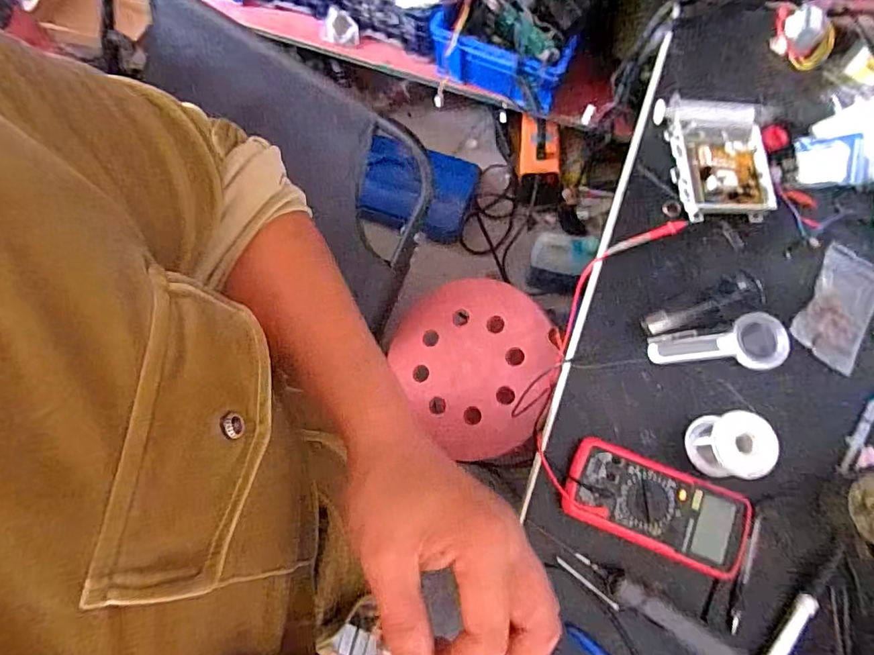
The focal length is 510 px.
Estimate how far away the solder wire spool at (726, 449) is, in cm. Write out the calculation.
Edge pixels: (684, 444), (780, 444)
Physical size ~ 10.7 cm
Size in pixels = 780 - 684 = 96 px
Distance = focal length * physical size / size in pixels = 510 * 10.7 / 96 = 56.8 cm
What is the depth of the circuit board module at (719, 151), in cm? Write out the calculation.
Edge pixels: (701, 100), (701, 221)
Physical size ~ 16.0 cm
Size in pixels = 221 - 100 = 121 px
Distance = focal length * physical size / size in pixels = 510 * 16.0 / 121 = 67.4 cm
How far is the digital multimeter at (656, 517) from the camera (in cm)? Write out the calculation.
Edge pixels: (568, 472), (747, 543)
Physical size ~ 21.5 cm
Size in pixels = sqrt((747 - 568)**2 + (543 - 472)**2) = 193 px
Distance = focal length * physical size / size in pixels = 510 * 21.5 / 193 = 56.8 cm
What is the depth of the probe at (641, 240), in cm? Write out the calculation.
Edge pixels: (596, 256), (687, 225)
Physical size ~ 12.5 cm
Size in pixels = sqrt((687 - 596)**2 + (256 - 225)**2) = 96 px
Distance = focal length * physical size / size in pixels = 510 * 12.5 / 96 = 66.4 cm
